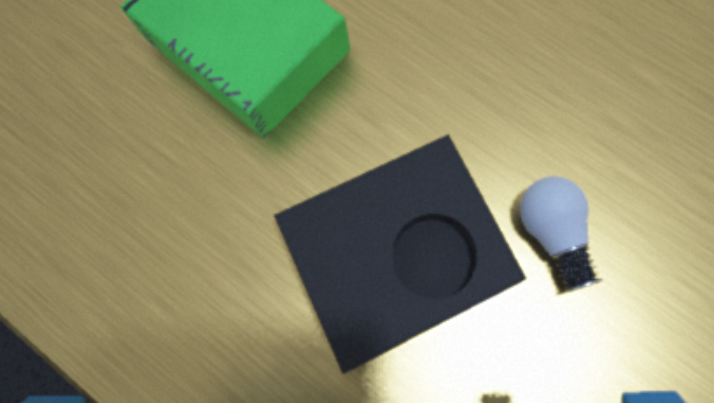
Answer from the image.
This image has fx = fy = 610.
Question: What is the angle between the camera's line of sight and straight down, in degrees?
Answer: 15

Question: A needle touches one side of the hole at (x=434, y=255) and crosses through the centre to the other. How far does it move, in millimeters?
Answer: 26

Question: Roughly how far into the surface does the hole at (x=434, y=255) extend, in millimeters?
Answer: 9

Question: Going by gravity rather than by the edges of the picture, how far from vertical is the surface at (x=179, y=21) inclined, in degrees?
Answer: 90

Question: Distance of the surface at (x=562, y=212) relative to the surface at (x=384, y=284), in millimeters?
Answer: 57

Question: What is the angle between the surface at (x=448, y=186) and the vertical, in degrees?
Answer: 90

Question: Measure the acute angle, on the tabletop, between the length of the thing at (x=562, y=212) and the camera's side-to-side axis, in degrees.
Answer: 74

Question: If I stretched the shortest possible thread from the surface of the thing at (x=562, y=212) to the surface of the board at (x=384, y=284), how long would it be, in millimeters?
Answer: 8

